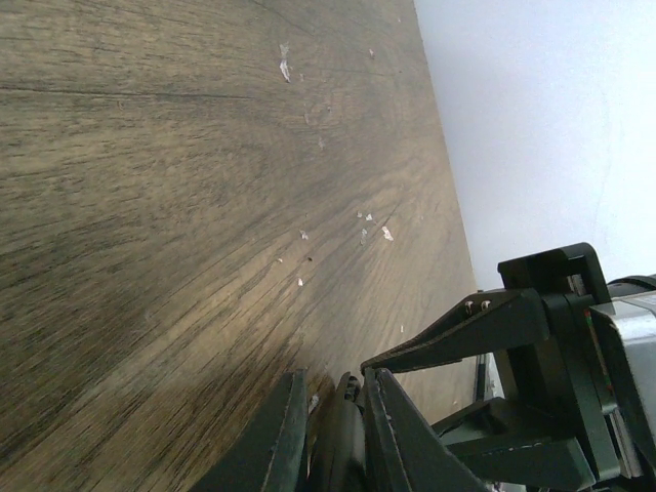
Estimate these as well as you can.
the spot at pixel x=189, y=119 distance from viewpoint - 13.4cm
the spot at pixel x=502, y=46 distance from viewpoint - 62.2cm
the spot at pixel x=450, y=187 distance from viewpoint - 62.8cm
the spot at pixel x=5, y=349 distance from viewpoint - 7.7cm
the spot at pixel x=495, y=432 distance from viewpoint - 18.8cm
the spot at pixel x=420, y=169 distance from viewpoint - 45.0cm
